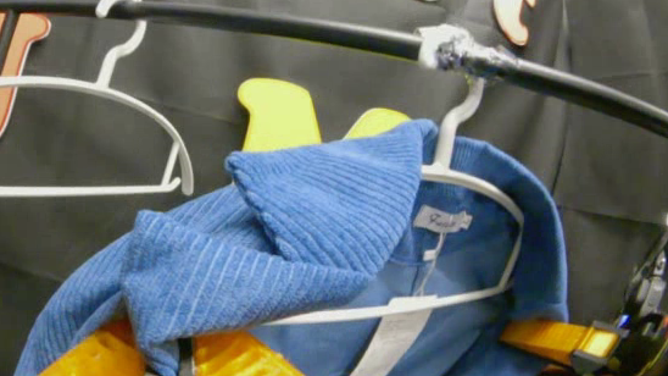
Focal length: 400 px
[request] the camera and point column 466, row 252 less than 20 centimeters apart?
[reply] no
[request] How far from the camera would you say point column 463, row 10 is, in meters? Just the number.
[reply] 0.699
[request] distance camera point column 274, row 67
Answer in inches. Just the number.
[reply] 21.9
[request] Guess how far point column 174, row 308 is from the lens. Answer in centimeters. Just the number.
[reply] 10.0
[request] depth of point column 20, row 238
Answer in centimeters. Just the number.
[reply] 44.7
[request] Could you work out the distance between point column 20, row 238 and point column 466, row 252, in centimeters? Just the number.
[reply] 58.9
